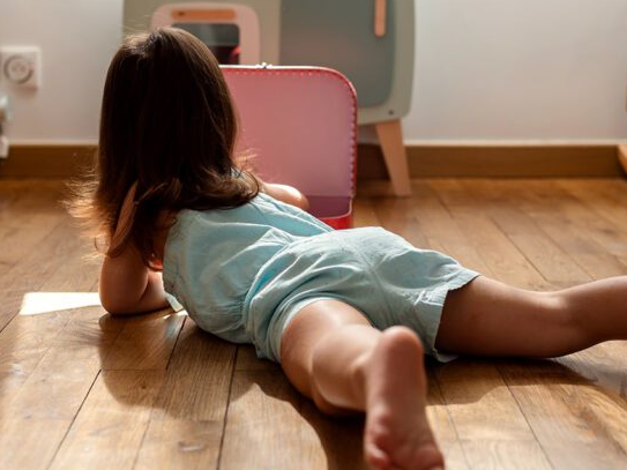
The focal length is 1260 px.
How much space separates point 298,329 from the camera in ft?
4.41

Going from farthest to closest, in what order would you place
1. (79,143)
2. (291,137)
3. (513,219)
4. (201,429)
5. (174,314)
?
(79,143) > (513,219) > (291,137) > (174,314) > (201,429)

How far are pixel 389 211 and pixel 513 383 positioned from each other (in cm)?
132

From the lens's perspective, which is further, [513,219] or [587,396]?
[513,219]

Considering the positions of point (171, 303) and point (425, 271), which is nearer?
point (425, 271)

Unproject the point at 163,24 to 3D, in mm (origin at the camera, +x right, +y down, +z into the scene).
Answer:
(-345, -484, 2932)

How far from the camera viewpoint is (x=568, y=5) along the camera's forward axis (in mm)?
3280

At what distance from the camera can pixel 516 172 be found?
3.32m

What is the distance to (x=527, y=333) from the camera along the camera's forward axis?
1.49m

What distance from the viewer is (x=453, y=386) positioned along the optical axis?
1428 millimetres

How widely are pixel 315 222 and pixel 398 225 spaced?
0.95 metres

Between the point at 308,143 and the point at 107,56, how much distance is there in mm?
1216

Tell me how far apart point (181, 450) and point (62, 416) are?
172 millimetres

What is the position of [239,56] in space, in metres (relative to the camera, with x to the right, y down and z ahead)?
(-0.17, -0.41, 2.93)

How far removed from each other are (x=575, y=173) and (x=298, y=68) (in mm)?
1357

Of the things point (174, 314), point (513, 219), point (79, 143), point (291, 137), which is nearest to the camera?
point (174, 314)

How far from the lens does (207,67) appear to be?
1.58 meters

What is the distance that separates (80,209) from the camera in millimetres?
1631

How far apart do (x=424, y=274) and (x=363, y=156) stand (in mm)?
1829

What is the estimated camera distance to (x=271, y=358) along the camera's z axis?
1510 mm

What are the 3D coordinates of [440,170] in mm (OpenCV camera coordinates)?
(334, -170, 3309)

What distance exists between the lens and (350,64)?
2.96 m

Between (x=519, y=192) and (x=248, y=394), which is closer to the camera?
(x=248, y=394)
